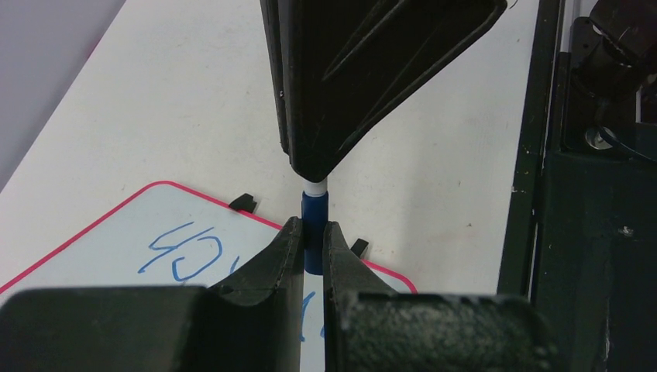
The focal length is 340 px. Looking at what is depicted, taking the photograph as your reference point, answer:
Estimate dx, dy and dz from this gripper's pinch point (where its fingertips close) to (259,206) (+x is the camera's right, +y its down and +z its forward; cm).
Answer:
(-8.0, 0.4, 27.5)

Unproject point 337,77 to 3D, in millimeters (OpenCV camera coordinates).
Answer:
(3, -34, 101)

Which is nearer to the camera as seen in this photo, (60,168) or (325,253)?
(325,253)

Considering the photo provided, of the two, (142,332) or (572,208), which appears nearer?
(142,332)

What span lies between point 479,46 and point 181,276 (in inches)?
18.39

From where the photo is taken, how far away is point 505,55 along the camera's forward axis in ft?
1.452

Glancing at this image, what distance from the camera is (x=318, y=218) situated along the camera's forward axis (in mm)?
143

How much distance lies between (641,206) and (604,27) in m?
0.186

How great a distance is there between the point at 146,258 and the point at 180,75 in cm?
32.1

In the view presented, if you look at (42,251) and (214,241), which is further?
(42,251)

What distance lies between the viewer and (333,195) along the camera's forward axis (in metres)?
0.413

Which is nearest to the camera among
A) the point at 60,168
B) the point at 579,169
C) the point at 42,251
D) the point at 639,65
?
the point at 639,65

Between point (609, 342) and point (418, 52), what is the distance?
14.23 inches

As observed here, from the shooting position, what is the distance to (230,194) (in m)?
0.437

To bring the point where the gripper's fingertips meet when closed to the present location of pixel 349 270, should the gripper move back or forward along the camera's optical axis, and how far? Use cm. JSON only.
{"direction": "back", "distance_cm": 6.0}

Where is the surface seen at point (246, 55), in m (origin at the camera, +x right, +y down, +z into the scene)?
(-0.125, -0.211, 0.522)

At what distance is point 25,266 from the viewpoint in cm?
45.1

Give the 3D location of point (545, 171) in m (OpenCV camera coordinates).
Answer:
(0.251, -0.021, 0.380)

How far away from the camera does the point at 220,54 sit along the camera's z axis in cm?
53.3

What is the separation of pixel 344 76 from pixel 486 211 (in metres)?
0.330

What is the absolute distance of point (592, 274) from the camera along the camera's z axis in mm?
331

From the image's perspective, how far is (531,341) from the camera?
31 mm

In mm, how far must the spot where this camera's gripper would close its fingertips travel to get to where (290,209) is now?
269

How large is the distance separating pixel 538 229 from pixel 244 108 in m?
0.404

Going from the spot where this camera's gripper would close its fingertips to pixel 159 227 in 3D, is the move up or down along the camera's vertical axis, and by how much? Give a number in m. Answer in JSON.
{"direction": "down", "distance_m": 0.024}

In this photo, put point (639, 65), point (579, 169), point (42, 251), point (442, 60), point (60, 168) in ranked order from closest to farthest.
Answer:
1. point (442, 60)
2. point (639, 65)
3. point (579, 169)
4. point (42, 251)
5. point (60, 168)

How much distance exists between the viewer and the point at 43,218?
18.73 inches
